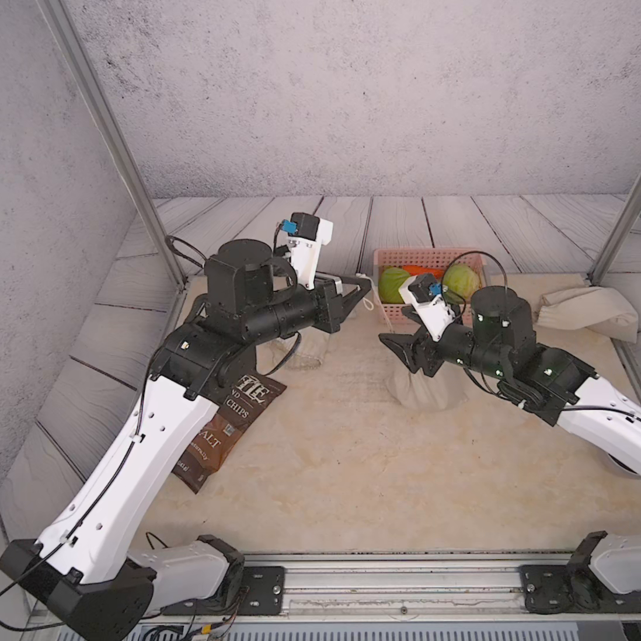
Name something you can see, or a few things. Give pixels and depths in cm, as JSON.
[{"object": "orange carrot", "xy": [413, 270], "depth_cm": 123.2}, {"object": "brown chips bag", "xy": [252, 397], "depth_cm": 95.5}, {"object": "aluminium base rail", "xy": [330, 588], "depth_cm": 75.8}, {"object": "pink plastic basket", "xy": [460, 271], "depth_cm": 113.6}]
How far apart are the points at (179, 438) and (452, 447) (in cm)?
62.9
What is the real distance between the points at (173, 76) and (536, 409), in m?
0.893
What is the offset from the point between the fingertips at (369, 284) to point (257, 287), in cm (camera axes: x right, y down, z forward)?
-12.1, 1.1, -15.1
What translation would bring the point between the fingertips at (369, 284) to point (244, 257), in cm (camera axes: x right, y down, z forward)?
-13.3, -1.9, -15.9
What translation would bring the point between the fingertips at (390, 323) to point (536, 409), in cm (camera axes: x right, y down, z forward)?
15.9, 9.4, -18.9
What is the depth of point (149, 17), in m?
0.797
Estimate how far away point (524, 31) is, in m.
0.815
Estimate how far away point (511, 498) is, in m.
0.850
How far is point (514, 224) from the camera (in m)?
1.144
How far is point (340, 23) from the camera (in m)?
0.808
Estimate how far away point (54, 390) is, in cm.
76.7
